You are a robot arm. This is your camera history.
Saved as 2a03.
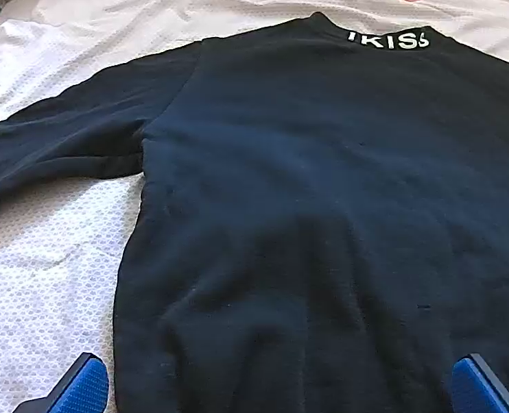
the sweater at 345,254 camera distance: 24.2 centimeters.
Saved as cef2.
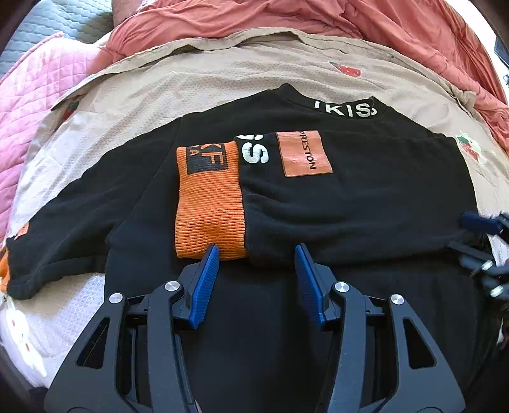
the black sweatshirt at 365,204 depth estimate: 13.5 centimeters.
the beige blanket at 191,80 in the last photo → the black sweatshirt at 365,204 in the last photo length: 27.0 centimeters.
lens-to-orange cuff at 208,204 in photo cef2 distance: 12.2 centimeters.
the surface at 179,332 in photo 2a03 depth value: 21.1 centimeters.
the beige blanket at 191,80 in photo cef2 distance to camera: 23.3 centimeters.
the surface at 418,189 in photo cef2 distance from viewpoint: 14.1 centimeters.
